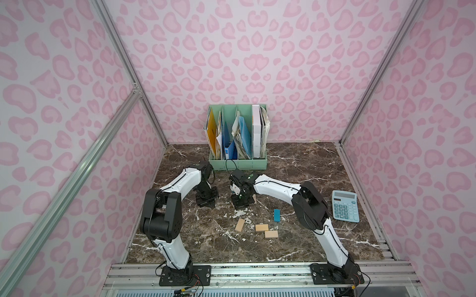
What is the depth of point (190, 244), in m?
0.83
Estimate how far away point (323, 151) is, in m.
1.19
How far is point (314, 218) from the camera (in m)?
0.56
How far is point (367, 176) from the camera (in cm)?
104.6
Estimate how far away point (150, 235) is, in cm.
50.1
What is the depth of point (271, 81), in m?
0.96
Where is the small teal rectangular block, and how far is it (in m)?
(277, 212), 0.915 m
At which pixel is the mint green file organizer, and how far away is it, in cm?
(238, 133), 95.9 cm
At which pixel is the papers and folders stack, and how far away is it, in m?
(232, 136), 0.960 m
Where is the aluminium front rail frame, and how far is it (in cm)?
(128, 279), 74.8 cm
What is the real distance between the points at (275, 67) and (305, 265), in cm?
92.1
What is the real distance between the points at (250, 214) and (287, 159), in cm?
42.8
